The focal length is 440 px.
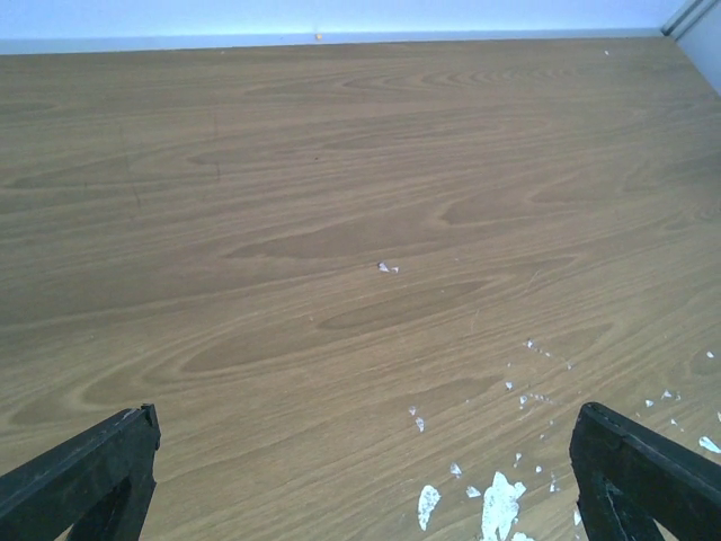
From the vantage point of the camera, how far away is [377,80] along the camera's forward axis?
460 millimetres

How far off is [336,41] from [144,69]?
0.673 ft

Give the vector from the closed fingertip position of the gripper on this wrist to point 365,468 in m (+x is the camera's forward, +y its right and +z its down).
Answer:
(0.200, 0.004, 0.095)

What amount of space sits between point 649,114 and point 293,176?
501mm

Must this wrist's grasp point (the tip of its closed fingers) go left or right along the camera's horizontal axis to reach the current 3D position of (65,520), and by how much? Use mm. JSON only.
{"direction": "left", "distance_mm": 46}

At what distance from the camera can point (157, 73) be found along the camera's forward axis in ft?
1.265

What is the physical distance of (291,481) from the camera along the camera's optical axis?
280mm

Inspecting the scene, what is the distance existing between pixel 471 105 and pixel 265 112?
0.749 feet

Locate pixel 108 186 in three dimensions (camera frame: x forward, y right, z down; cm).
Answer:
(32.9, -18.8, -6.6)

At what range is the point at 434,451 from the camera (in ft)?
1.025

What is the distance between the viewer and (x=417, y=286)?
0.366 metres

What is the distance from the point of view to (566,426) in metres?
0.349

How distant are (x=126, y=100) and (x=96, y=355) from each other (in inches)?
8.51

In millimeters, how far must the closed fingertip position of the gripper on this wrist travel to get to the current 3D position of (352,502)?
220

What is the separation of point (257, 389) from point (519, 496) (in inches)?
7.98

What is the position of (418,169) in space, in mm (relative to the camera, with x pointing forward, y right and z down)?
(422, 57, -101)

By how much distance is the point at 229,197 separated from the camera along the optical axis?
353mm

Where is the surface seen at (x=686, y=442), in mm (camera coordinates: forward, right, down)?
(375, 281, 143)

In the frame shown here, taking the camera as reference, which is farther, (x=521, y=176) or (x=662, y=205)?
(x=662, y=205)

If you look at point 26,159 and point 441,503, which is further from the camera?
point 26,159

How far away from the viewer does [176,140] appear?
36.2 cm

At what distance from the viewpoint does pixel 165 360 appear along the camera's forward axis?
0.289 m

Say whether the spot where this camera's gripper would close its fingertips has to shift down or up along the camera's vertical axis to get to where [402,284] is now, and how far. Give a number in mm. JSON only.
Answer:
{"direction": "up", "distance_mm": 26}

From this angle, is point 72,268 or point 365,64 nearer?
point 72,268

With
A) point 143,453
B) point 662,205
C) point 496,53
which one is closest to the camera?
point 143,453

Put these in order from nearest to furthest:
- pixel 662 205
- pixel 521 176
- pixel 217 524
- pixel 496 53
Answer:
pixel 217 524 < pixel 521 176 < pixel 662 205 < pixel 496 53

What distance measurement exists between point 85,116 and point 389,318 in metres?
0.290
